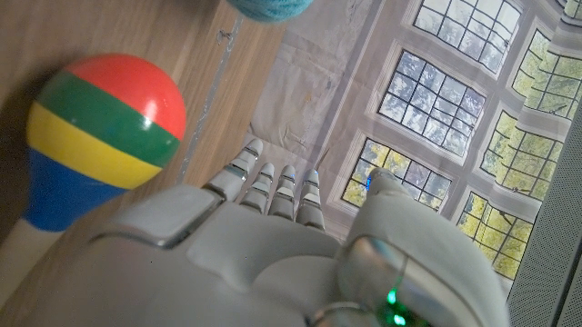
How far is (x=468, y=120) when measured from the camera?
0.554 m

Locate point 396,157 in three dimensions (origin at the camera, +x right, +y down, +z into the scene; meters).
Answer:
(0.271, -0.032, 0.535)

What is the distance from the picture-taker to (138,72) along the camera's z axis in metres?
0.097

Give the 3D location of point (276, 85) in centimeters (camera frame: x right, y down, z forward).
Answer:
(-4.6, -20.4, 52.6)

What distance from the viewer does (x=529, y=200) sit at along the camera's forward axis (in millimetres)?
600

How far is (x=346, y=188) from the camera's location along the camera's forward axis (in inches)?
20.87

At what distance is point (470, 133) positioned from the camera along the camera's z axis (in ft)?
1.828

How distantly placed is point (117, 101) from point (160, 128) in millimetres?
19

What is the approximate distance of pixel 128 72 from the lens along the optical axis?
94mm

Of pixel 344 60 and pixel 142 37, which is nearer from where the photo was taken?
pixel 142 37

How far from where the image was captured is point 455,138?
0.552 m

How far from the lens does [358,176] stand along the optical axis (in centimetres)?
53.0

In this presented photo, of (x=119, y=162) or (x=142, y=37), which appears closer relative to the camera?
(x=119, y=162)

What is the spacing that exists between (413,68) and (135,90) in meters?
0.619

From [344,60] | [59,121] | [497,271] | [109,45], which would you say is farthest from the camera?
[497,271]

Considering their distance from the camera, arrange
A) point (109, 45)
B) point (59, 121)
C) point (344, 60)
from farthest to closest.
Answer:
1. point (344, 60)
2. point (109, 45)
3. point (59, 121)

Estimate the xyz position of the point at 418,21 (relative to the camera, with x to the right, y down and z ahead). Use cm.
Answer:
(32.6, -36.2, 52.9)

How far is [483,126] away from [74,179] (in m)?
0.789

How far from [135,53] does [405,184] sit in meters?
0.583

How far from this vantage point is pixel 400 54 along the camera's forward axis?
1.727ft

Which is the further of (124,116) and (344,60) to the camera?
(344,60)

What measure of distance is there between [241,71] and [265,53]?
0.393 ft

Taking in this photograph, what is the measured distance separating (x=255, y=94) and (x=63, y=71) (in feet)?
1.319
